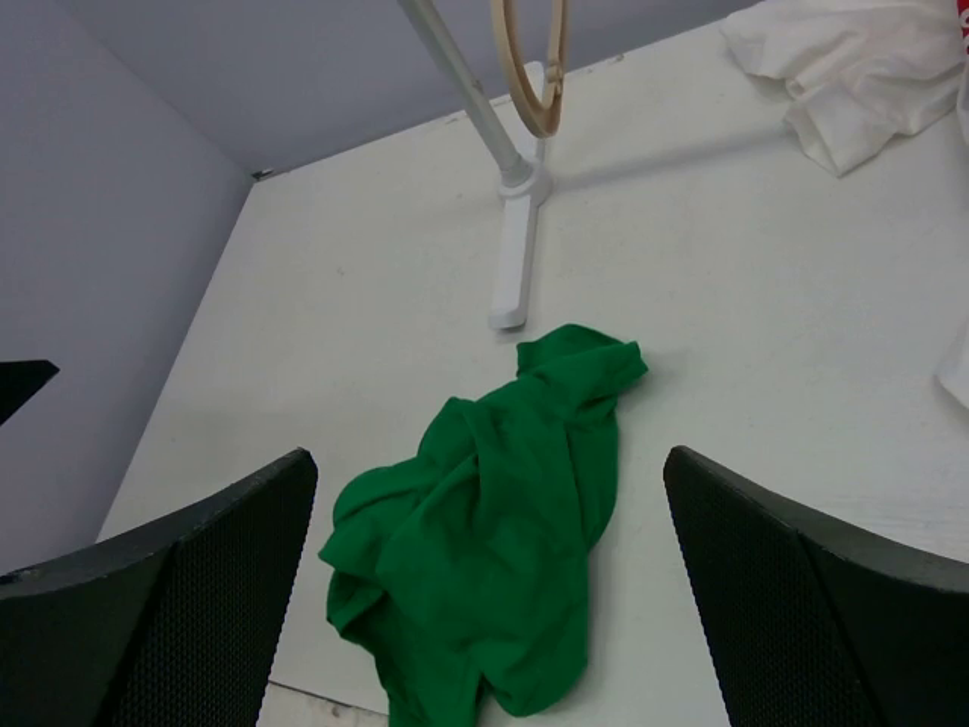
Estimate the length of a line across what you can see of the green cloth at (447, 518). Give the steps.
True span ≈ 19.5 cm
Edges: (339, 496), (591, 548)
Span in pixels = √((591 - 339)² + (548 - 496)²) = 257 px
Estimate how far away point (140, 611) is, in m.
0.075
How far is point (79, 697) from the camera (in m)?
0.065
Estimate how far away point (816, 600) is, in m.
0.082
